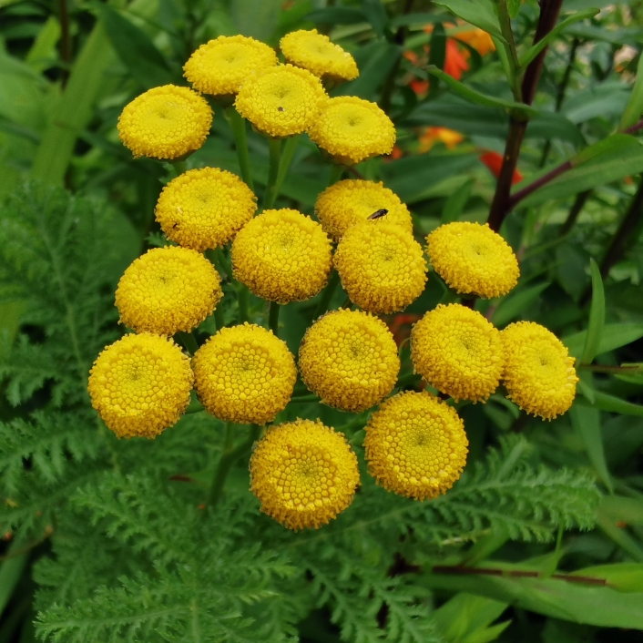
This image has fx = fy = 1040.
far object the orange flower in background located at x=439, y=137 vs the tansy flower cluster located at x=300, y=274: the orange flower in background
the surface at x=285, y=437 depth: 10.0 cm
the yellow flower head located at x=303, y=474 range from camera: 9.9 cm
